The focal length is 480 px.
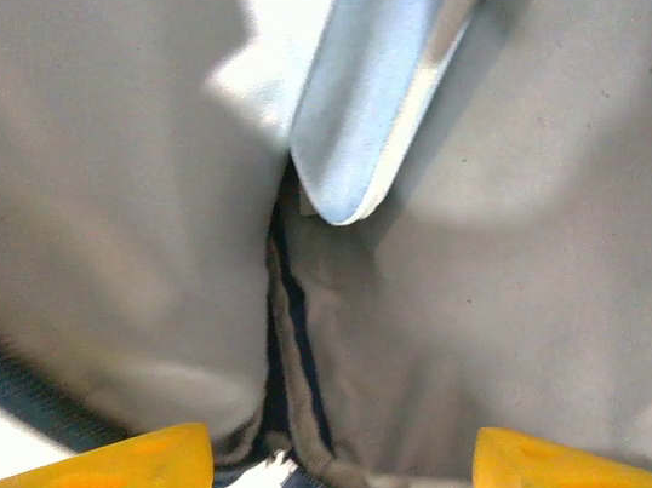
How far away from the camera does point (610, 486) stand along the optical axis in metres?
0.067

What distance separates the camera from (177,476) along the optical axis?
0.076 metres

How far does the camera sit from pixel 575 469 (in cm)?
6.9

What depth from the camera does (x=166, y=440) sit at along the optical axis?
82mm

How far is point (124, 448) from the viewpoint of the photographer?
7.9 cm

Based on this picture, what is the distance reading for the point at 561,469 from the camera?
69 millimetres

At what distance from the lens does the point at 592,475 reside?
0.223ft
